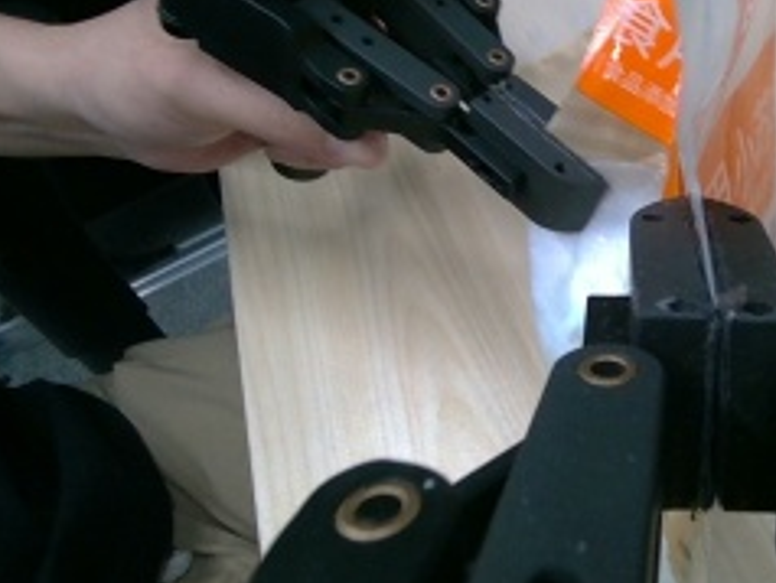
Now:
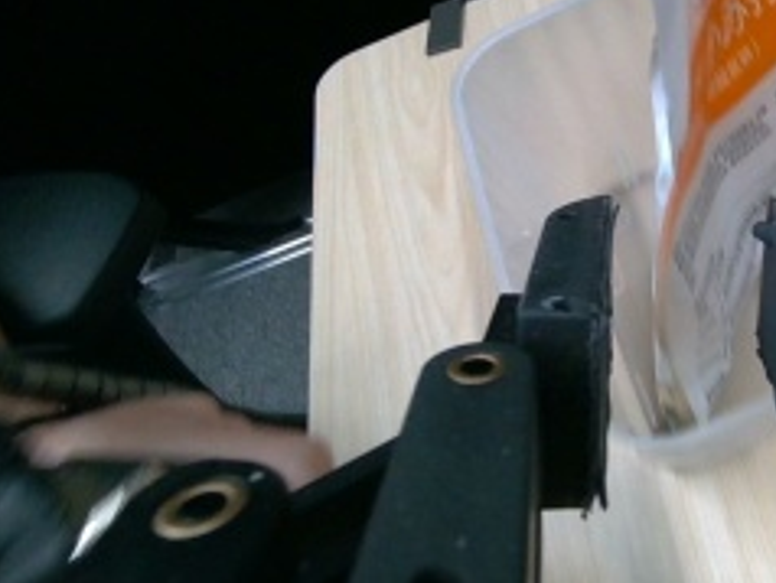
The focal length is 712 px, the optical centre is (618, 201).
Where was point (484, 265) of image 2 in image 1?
hidden
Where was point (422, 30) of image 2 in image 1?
out of view
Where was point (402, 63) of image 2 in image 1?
out of view
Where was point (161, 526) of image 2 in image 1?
on the gripper
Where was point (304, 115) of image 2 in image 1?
hidden
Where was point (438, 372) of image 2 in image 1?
on the gripper
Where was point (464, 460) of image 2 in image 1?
on the gripper
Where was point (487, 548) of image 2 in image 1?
on the gripper
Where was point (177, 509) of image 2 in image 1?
on the gripper
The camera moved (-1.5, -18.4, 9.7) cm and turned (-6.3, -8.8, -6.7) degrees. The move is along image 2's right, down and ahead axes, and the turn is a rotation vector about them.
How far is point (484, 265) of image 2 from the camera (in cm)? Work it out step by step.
Same point in image 1: hidden, so can't triangulate
Depth by eye: about 31.1 cm
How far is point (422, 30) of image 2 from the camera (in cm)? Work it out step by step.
Same point in image 1: out of view, so can't triangulate
Depth by eye: about 42.6 cm
